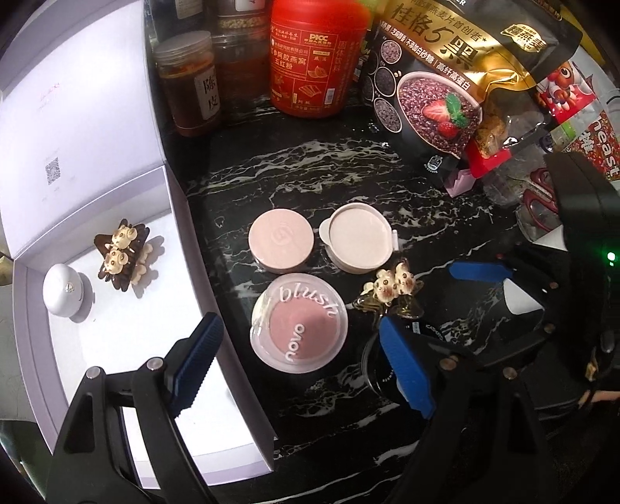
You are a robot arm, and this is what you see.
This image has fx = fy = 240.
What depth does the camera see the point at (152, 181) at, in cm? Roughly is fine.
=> 16 centimeters
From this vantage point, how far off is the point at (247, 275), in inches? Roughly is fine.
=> 7 inches
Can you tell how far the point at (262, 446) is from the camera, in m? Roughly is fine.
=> 0.10 meters
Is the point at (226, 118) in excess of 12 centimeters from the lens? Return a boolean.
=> True
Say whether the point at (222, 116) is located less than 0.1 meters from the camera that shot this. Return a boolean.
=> False
